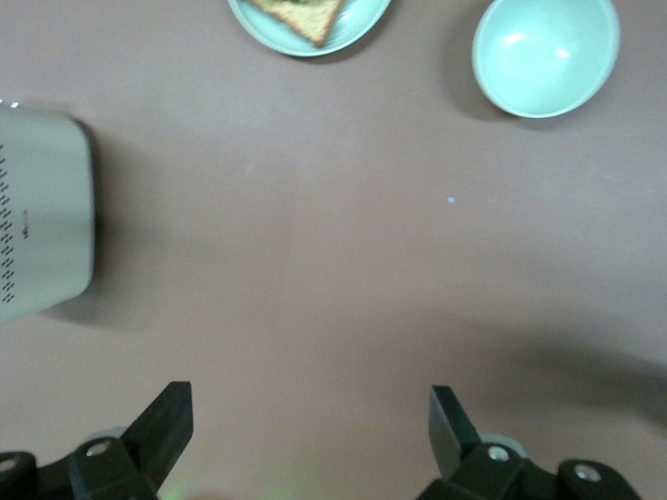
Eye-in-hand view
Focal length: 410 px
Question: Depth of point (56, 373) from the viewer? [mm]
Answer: Somewhere near 618 mm.

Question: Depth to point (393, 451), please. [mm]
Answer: The camera is 570 mm from point (393, 451).

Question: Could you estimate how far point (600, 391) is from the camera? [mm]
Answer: Its depth is about 513 mm.

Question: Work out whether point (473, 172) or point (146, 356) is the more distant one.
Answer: The farther one is point (146, 356).

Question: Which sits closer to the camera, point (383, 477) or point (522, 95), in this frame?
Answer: Point (522, 95) is nearer the lens.

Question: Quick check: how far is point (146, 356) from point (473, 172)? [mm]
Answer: Close to 521 mm.

